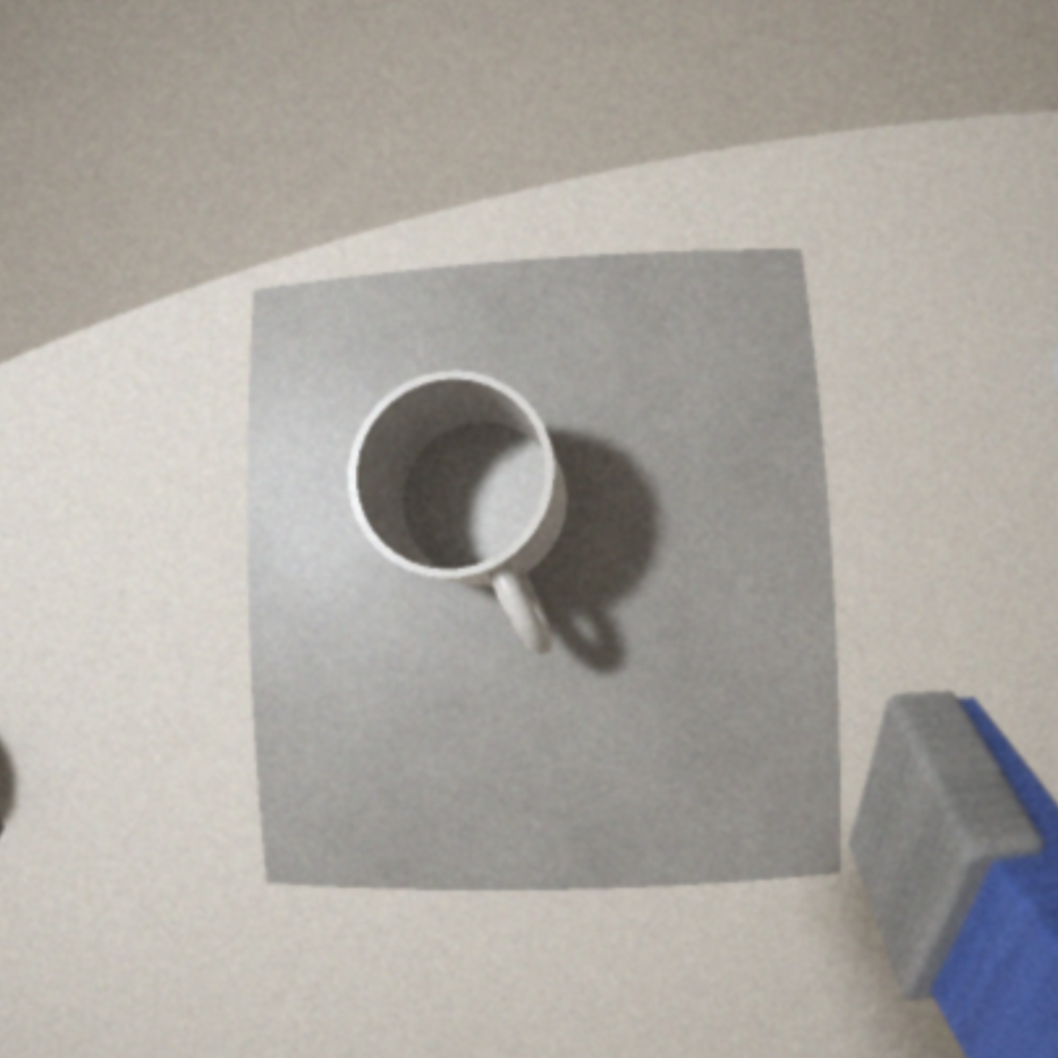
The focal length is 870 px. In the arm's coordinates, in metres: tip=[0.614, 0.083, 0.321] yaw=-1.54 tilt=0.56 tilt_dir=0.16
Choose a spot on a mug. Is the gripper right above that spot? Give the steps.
Mug: pixel (462, 488)
Spot straight below the gripper: (561, 660)
Gap right in the image ≈ -0.044 m
Gap up in the image ≈ 0.078 m
Image right, in the arm's axes = (cos(yaw), sin(yaw)) = (cos(-1.54), sin(-1.54)) = (0.031, -1.000)
Image up, in the arm's axes = (-sin(yaw), cos(yaw)) = (1.000, 0.031)
Move = gap right × image right + gap up × image up = -0.044 × (0.031, -1.000) + 0.078 × (1.000, 0.031) = (0.077, 0.046) m
New position = tip + move = (0.614, 0.083) + (0.077, 0.046) = (0.691, 0.129) m
Distance to move = √(0.077² + 0.046²) = 0.090 m
Lined up (within 0.02 m)? 0.090 ≥ 0.02, so no
